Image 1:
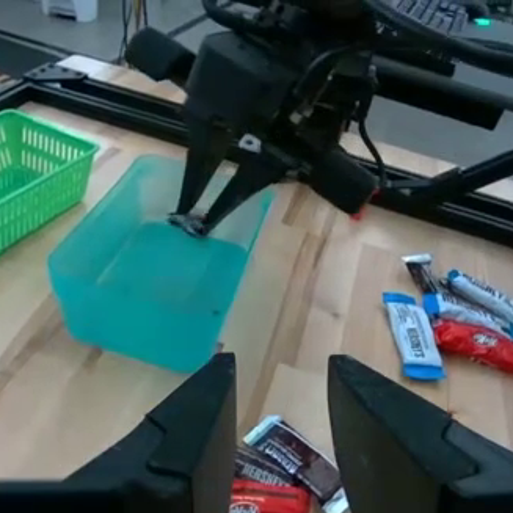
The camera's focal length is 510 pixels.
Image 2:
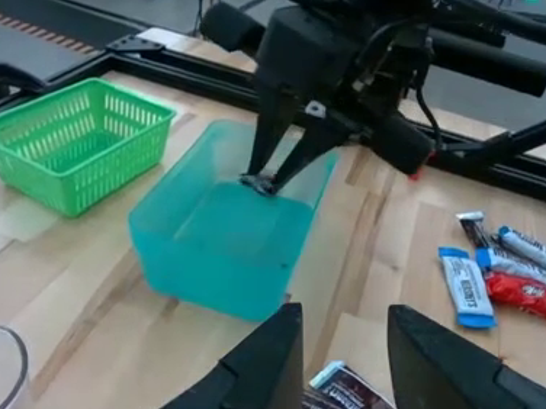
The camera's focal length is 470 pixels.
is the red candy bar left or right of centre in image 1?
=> right
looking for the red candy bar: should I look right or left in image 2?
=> right
